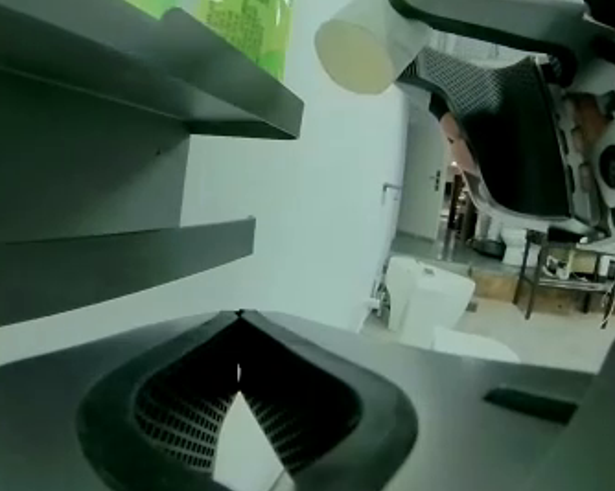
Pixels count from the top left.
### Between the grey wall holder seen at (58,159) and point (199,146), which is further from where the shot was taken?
Point (199,146).

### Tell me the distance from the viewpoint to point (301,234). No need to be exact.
46 cm.

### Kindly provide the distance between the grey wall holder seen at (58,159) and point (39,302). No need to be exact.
9 cm.

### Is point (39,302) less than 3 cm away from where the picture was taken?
No.

